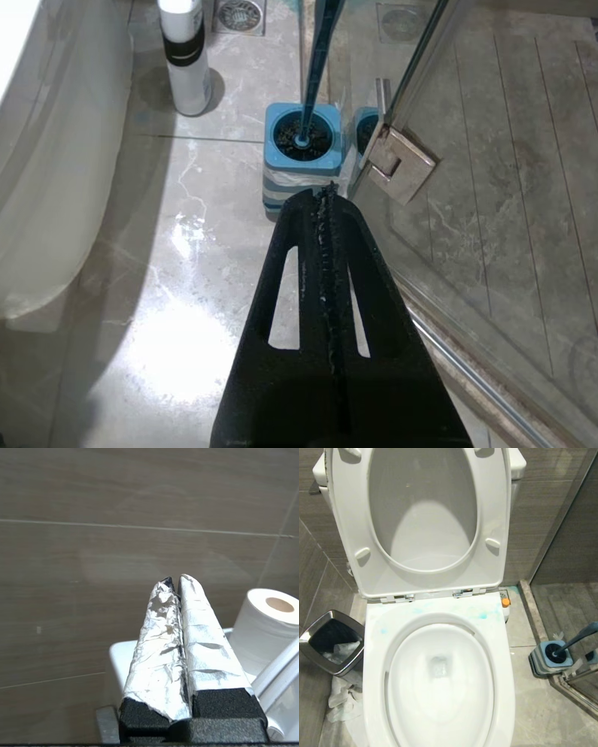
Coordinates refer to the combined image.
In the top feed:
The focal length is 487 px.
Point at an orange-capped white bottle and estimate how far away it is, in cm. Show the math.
Pixel: (183, 42)
Edges: (162, 39), (206, 34)
Size in pixels = √((206 − 162)² + (39 − 34)²) = 44 px
Actual size ≈ 6.4 cm
Distance from the camera = focal length × actual size / size in pixels = 487 × 6.4 / 44 = 70.8 cm
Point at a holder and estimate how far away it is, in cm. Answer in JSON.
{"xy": [301, 154], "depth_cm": 63.8}
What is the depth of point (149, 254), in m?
0.74
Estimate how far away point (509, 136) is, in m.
0.37
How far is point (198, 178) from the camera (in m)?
0.79
